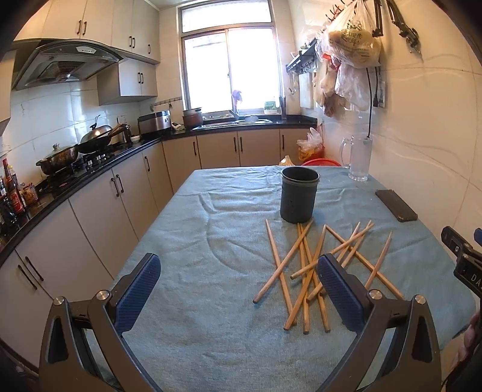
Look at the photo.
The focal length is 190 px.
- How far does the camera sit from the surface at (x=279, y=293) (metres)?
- In camera coordinates, the surface at (x=279, y=293) has a depth of 0.236 metres.
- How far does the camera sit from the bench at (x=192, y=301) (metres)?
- In camera coordinates, the bench at (x=192, y=301) has a depth of 0.229 metres.
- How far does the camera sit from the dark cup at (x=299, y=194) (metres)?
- In camera coordinates, the dark cup at (x=299, y=194) has a depth of 0.345 metres.
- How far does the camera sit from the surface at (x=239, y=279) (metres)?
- In camera coordinates, the surface at (x=239, y=279) has a depth of 0.265 metres.
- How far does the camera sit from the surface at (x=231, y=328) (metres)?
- In camera coordinates, the surface at (x=231, y=328) has a depth of 0.191 metres.
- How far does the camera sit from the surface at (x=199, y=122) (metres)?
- In camera coordinates, the surface at (x=199, y=122) has a depth of 1.849 metres.
